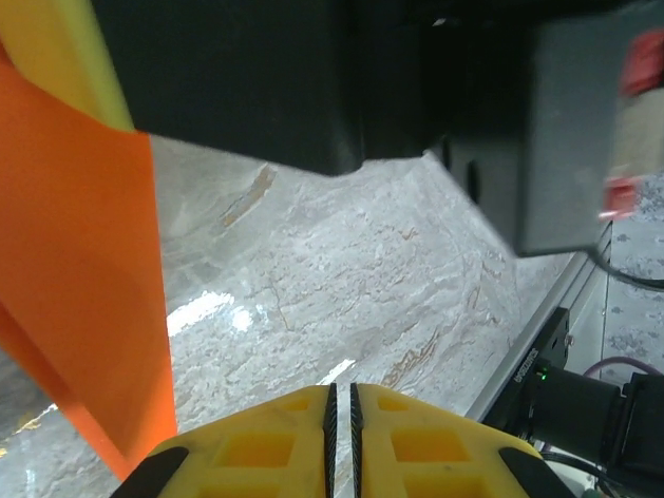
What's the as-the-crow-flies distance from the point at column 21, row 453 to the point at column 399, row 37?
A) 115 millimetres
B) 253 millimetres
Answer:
A
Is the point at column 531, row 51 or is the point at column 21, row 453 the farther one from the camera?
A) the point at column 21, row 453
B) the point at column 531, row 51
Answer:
A
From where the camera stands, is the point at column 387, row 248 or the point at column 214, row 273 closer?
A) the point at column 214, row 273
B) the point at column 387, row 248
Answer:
A
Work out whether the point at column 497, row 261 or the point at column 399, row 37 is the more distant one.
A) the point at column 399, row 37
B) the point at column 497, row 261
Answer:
B
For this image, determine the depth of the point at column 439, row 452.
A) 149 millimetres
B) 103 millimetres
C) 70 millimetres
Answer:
C
